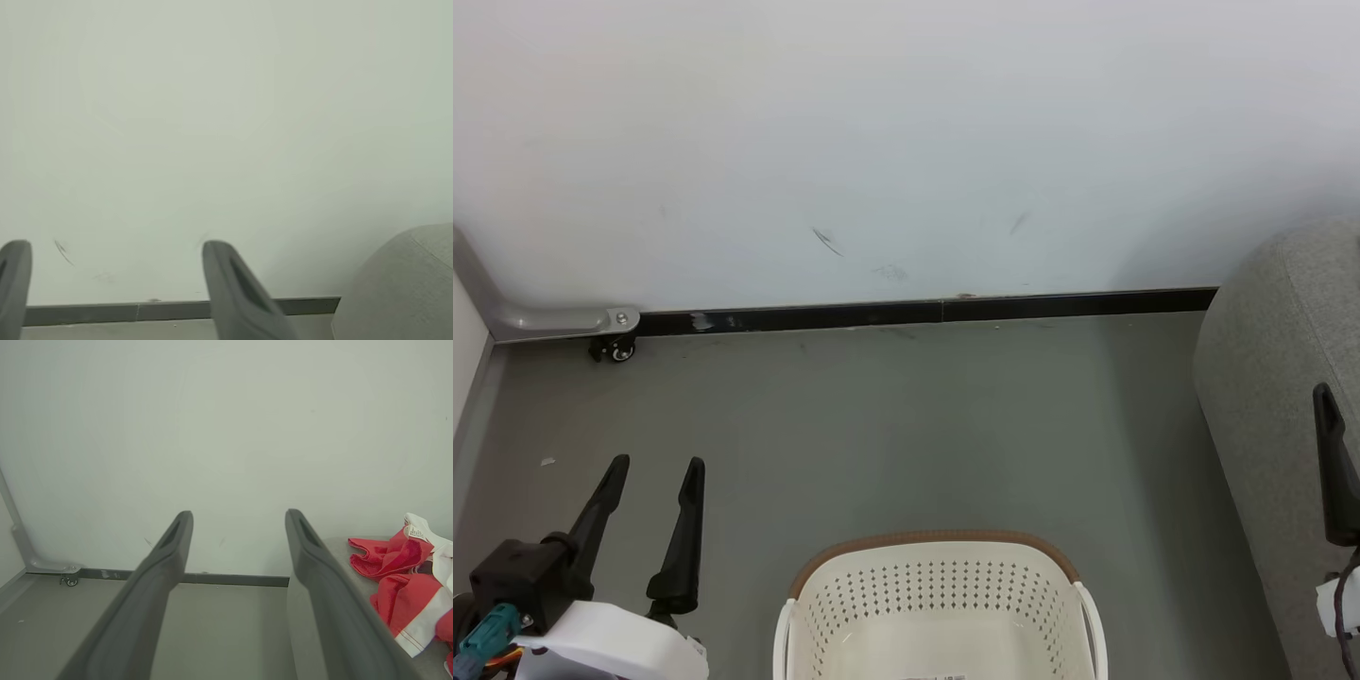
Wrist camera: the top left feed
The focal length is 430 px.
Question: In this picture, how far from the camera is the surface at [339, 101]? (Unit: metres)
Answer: 0.844

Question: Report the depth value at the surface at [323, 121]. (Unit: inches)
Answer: 33.6

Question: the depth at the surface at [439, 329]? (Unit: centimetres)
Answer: 62.4

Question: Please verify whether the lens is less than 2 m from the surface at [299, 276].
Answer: Yes

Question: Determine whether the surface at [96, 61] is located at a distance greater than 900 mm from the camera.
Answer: No

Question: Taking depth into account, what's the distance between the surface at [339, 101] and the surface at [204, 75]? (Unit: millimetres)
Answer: 255

